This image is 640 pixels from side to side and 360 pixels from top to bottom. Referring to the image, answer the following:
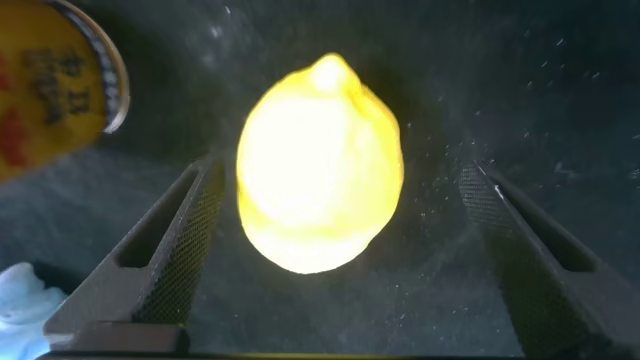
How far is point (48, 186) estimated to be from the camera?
17.8 centimetres

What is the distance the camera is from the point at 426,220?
169 millimetres

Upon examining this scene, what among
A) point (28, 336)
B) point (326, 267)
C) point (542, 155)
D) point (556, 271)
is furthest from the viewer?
point (28, 336)

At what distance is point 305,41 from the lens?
13.4 cm

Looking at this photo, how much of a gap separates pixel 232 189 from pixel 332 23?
3.68 inches

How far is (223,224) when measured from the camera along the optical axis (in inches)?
7.11

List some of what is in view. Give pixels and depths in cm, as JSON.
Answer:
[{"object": "lemon", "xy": [320, 164], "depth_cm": 9.7}]

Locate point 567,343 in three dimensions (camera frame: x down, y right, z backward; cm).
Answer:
(3.5, 5.5, -7.1)

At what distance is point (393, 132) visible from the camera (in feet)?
0.359

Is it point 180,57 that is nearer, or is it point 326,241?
point 326,241

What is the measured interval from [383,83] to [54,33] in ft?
0.418

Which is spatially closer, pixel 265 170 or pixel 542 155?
pixel 265 170

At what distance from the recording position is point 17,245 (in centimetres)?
20.0

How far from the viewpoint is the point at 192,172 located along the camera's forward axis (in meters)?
0.107

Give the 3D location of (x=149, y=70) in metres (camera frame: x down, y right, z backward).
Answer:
(-0.051, -0.076, -0.145)

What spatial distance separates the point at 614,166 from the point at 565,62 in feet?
0.188

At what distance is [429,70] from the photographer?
0.136m
